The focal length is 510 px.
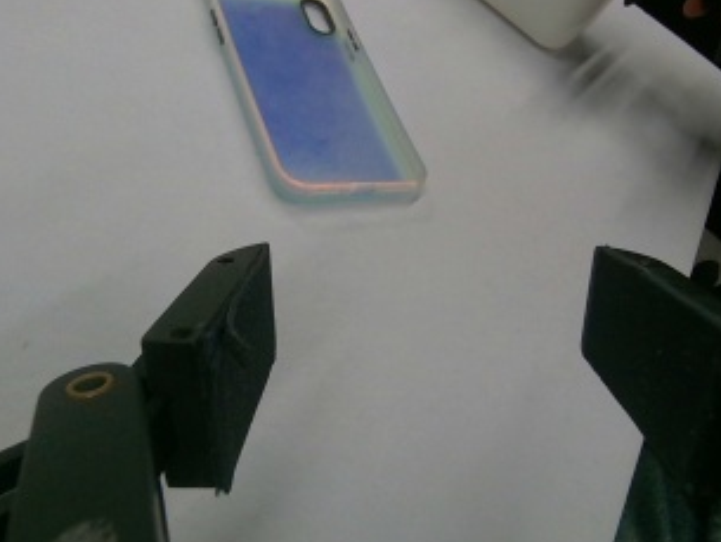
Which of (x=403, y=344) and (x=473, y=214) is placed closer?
(x=403, y=344)

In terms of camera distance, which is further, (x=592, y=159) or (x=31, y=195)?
(x=592, y=159)

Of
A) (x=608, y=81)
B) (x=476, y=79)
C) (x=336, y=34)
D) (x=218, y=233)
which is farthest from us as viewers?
(x=608, y=81)

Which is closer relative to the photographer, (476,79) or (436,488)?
(436,488)

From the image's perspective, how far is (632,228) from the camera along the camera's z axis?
0.294m

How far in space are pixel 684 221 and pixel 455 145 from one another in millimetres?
167

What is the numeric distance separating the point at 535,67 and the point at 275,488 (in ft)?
1.059

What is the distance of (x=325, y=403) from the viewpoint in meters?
0.173

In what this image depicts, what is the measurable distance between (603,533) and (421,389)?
86 mm

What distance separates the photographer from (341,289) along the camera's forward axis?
0.199 meters

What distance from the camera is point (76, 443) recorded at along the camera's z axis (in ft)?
0.195

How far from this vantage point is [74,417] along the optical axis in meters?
0.064

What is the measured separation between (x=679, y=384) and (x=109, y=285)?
0.160m

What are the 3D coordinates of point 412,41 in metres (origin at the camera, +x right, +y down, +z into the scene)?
(0.032, -0.141, 0.314)

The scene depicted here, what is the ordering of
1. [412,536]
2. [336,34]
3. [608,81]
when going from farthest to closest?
[608,81]
[336,34]
[412,536]

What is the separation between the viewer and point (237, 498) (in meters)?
0.148

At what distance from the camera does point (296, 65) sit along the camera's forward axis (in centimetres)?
26.0

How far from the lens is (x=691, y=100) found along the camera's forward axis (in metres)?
0.422

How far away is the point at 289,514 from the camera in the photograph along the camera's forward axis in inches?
5.94

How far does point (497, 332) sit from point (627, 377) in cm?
12.9

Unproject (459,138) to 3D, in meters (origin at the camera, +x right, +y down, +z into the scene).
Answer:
(0.054, -0.072, 0.279)

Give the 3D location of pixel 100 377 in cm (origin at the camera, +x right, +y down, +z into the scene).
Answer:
(-3.6, 1.5, 7.3)

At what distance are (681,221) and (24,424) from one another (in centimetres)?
35.2
